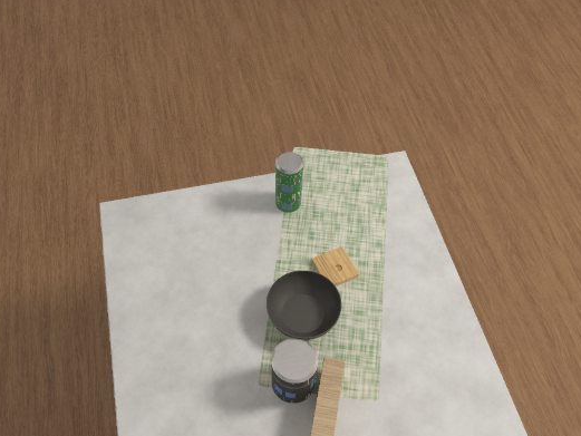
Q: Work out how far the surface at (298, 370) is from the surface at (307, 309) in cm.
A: 18.6cm.
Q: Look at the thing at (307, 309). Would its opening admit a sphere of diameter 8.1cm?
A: Yep.
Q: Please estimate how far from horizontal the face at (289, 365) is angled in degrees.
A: 0 degrees.
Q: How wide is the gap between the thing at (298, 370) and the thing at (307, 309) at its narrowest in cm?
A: 2.6cm.
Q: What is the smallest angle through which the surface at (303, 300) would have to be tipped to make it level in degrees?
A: 1 degree.
